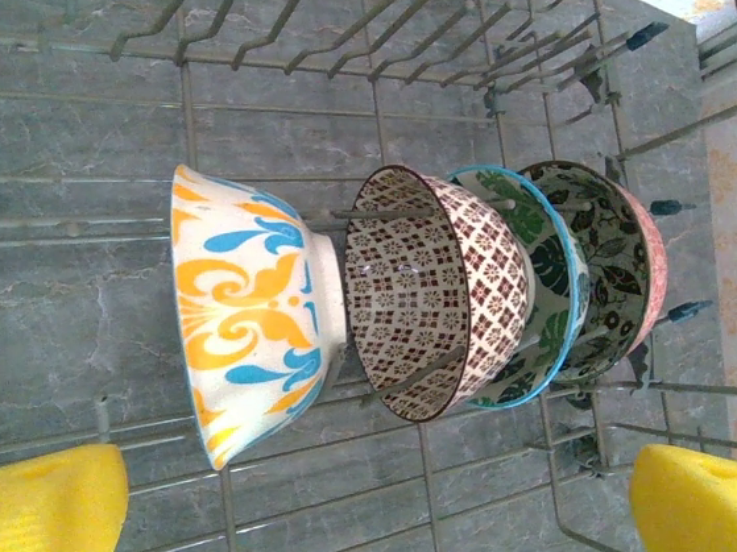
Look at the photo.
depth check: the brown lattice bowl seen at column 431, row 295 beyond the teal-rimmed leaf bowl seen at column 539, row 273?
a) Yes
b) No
a
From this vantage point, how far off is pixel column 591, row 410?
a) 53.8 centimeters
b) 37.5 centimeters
b
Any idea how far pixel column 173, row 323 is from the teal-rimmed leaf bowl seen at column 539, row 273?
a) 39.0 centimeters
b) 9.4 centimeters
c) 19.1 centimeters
c
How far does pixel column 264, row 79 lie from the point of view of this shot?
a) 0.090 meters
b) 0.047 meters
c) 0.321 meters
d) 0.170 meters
c
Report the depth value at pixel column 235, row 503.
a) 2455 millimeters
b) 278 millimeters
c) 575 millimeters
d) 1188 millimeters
b
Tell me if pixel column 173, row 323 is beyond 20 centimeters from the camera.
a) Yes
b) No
a
